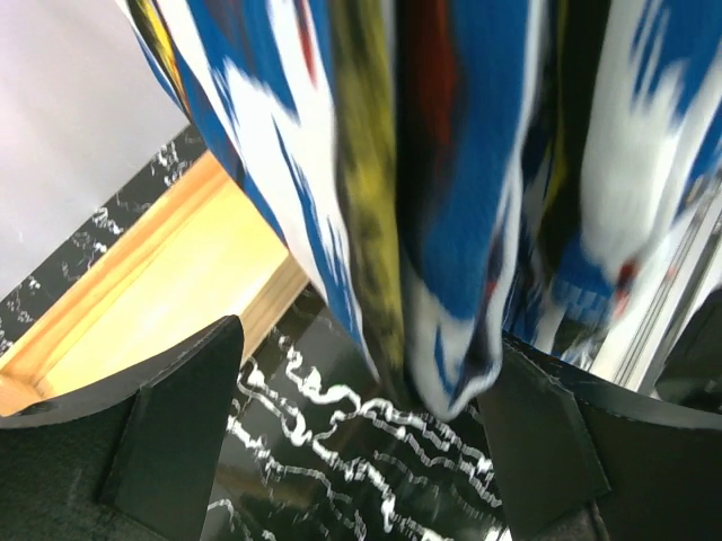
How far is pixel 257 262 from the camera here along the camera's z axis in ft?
1.68

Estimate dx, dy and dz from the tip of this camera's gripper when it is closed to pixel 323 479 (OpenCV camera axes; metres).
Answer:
(-0.031, 0.150, 0.212)

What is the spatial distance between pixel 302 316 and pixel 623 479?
0.41 m

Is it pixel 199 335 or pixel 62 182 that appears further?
pixel 62 182

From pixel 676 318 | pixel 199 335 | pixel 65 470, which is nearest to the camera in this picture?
pixel 65 470

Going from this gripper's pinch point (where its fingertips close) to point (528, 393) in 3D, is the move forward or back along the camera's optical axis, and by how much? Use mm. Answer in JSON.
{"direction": "back", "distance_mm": 49}

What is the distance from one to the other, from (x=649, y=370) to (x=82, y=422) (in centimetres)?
38.0

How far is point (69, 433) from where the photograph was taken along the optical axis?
0.204ft

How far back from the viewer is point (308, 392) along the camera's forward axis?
40.8 cm

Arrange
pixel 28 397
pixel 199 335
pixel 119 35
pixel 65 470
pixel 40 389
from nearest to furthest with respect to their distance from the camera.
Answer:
pixel 65 470 → pixel 199 335 → pixel 28 397 → pixel 40 389 → pixel 119 35

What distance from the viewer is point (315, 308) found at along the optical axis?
45.8 cm

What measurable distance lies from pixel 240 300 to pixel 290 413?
0.12 meters

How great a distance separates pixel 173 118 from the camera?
72.9 cm

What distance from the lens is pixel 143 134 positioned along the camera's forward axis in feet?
2.30

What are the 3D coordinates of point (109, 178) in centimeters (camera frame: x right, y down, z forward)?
(-39.7, -15.1, 68.6)

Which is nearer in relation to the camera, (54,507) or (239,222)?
(54,507)

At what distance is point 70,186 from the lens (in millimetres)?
645

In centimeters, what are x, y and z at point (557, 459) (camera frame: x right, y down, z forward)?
(3.8, 3.6, 8.6)

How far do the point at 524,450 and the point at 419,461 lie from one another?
0.873 feet

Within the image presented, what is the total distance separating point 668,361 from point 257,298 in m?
0.33

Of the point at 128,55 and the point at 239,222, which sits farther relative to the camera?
the point at 128,55

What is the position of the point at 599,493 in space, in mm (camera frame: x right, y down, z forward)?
(39, 36, 71)

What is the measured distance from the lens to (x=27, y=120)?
576mm

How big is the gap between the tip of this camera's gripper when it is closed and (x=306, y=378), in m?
0.28

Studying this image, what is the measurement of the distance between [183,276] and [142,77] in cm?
35.3

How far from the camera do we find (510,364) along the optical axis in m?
0.11

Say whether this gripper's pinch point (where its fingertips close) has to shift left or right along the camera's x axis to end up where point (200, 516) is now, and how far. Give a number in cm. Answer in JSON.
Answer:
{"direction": "left", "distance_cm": 4.0}
